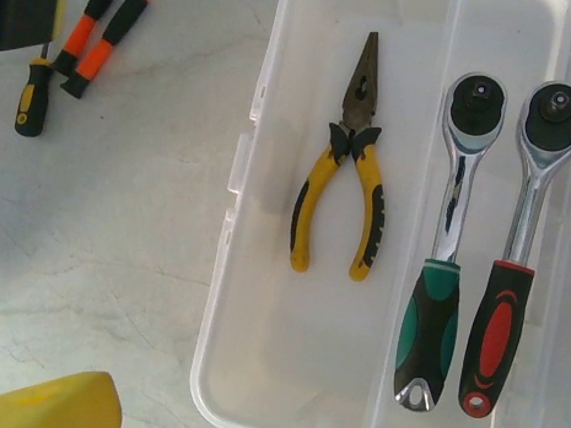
> Which answer, right or left, is the mistaken side of the gripper where the red-handled ratchet seen at column 502, row 299 sits in the camera view?
[A] right [B] left
B
> What sign is the green-handled ratchet seen at column 435, row 287's horizontal offset from centre if rightward counts as positive, positive or negative?
[A] negative [B] positive
B
> To retreat from the red-handled ratchet seen at column 502, row 299, should a gripper at the image's centre head left or right in the picture?
[A] left [B] right
A
